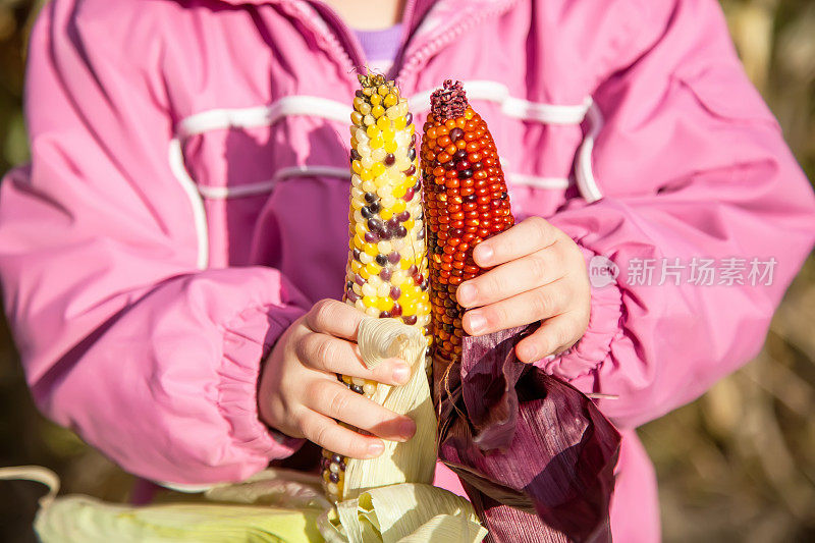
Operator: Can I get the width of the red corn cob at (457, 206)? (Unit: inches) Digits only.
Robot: 1.3
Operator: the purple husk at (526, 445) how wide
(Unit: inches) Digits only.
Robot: 2.5
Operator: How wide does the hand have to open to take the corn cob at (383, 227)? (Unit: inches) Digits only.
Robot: 1.2
